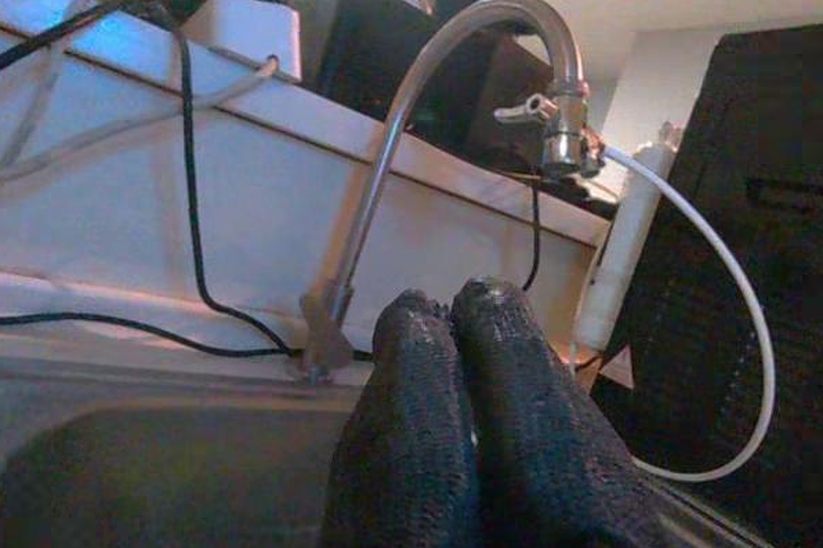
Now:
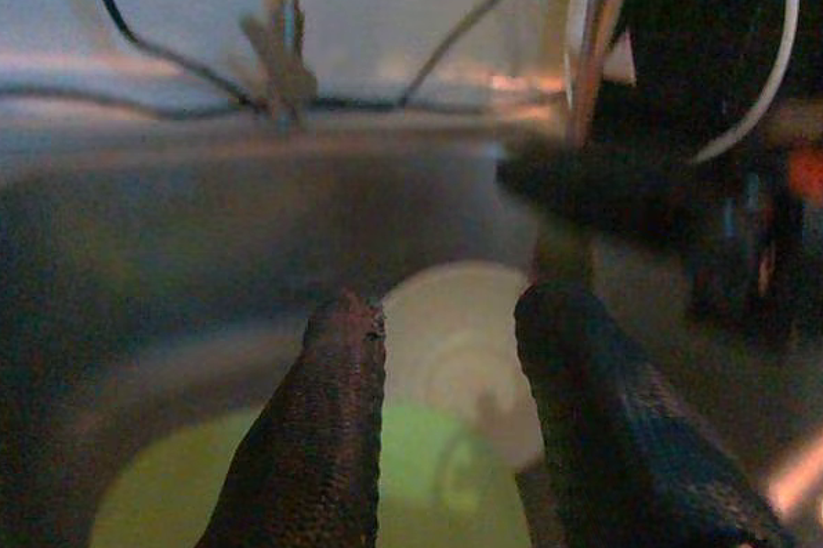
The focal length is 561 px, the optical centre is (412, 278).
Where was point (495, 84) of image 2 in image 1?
hidden
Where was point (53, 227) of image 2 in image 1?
[86, 458]
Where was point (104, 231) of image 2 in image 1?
[128, 463]
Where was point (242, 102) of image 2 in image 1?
[281, 349]
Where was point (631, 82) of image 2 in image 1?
[629, 387]
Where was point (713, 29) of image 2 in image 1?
[701, 363]
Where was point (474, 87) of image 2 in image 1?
hidden
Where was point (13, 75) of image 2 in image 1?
[96, 302]
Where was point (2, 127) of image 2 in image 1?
[71, 349]
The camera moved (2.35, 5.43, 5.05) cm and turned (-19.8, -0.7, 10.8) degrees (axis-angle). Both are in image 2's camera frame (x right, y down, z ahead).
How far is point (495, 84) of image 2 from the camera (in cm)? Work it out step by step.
Same point in image 1: hidden, so can't triangulate
Depth: about 64.9 cm
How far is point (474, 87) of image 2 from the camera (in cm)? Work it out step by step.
Same point in image 1: hidden, so can't triangulate
Depth: about 63.0 cm
